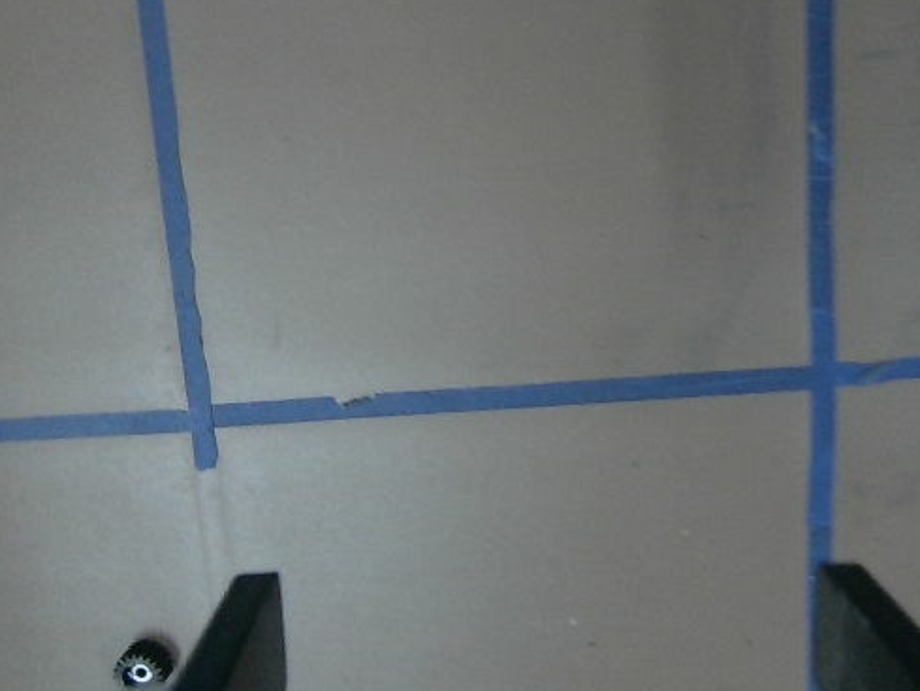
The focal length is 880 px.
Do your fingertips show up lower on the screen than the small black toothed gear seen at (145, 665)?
No
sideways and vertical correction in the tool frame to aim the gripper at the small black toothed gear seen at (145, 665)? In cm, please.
Left 15.2 centimetres, then down 12.8 centimetres
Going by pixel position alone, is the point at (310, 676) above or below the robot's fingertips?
Below
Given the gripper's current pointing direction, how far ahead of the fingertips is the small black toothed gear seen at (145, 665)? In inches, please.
7.6 inches
